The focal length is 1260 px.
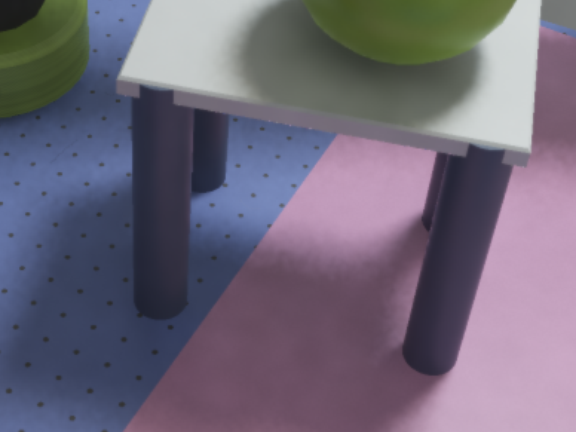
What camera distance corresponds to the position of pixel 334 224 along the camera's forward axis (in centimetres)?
50.9

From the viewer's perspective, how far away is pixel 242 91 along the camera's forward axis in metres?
0.387

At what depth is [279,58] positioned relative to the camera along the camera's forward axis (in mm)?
399

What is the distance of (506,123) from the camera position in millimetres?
386

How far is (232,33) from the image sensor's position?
1.333ft

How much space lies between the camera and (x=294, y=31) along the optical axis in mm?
409

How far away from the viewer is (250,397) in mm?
449

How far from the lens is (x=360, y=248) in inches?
19.75
